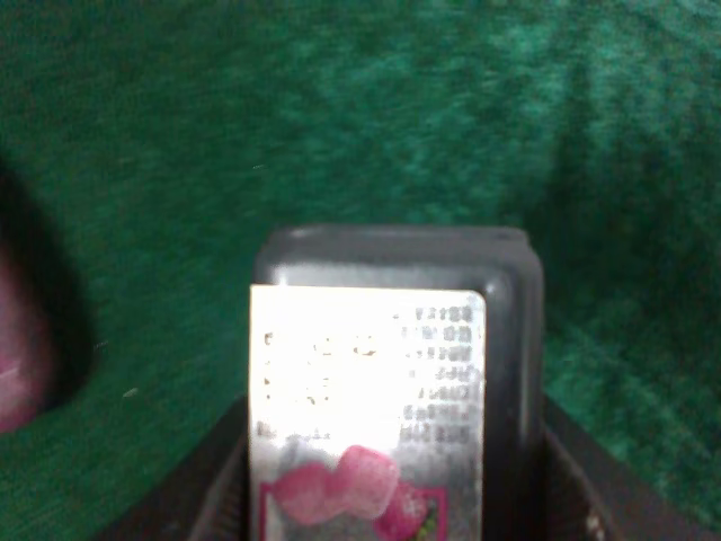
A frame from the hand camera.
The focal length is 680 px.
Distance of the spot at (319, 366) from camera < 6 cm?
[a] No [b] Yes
[a]
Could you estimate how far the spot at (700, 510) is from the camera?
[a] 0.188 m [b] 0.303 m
[b]
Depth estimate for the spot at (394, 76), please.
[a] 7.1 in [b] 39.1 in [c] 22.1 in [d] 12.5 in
[d]
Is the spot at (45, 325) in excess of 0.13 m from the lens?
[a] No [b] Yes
[b]
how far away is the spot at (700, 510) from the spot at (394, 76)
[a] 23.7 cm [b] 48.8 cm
[a]
